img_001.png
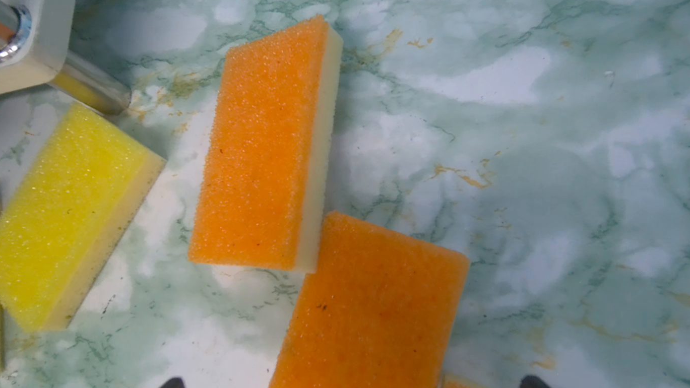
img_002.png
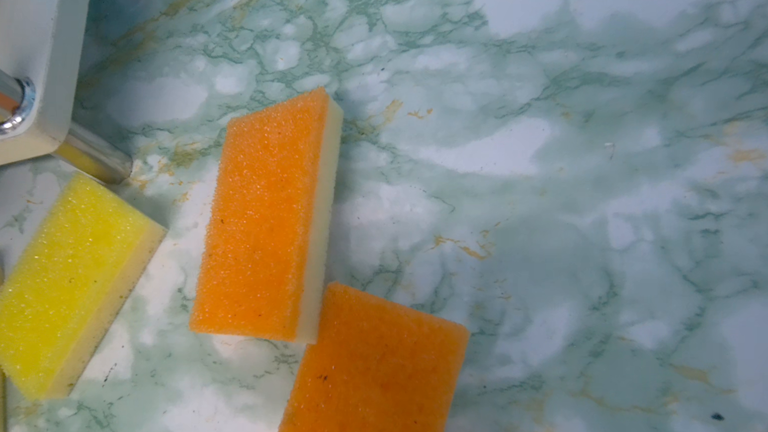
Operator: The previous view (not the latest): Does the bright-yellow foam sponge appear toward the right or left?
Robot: Left.
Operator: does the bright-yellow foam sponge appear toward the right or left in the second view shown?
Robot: Left.
